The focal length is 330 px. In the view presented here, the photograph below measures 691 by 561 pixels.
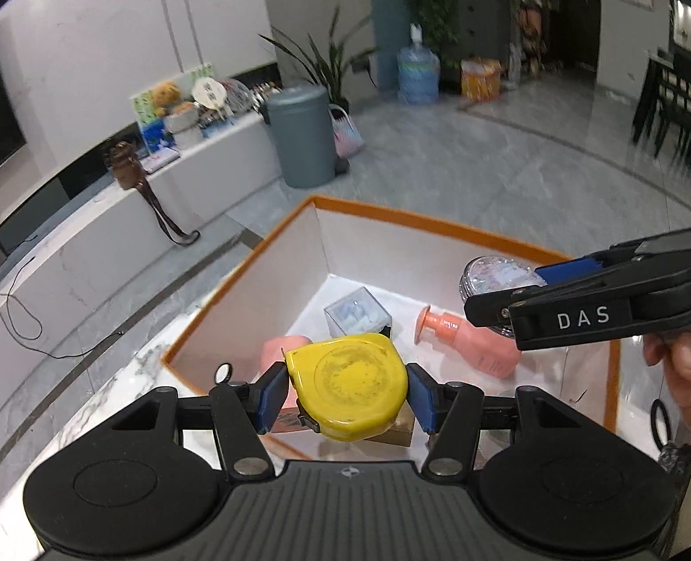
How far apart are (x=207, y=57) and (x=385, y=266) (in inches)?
54.69

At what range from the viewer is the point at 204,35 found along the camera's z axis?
104.0 centimetres

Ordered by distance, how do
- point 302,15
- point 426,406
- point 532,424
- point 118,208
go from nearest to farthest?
point 532,424 → point 426,406 → point 118,208 → point 302,15

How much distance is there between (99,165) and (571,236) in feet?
6.085

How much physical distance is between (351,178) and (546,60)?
4.305m

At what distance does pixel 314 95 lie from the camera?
1.086m

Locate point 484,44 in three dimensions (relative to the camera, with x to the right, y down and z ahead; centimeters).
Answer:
(109.6, -189.4, 196.4)

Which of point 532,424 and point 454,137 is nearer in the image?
point 532,424

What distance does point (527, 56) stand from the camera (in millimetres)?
2676

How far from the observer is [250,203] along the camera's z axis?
1.321m

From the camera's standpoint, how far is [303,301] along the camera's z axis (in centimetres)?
35.6

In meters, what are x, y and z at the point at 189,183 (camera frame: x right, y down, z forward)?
(-0.595, -0.374, 1.128)

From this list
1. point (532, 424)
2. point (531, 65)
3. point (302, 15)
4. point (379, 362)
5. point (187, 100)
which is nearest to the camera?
point (532, 424)

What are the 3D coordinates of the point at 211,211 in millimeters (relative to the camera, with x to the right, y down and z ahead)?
(-543, -282, 1254)

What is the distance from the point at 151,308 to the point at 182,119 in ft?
2.355

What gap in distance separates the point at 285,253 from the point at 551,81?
3.944 meters

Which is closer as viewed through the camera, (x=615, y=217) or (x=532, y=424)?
(x=532, y=424)

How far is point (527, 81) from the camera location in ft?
8.318

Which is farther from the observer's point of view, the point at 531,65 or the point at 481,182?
the point at 531,65

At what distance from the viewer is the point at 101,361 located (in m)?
0.851

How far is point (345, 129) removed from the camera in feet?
4.641

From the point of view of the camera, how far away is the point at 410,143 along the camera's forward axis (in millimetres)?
1538

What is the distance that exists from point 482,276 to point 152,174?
120.8 cm
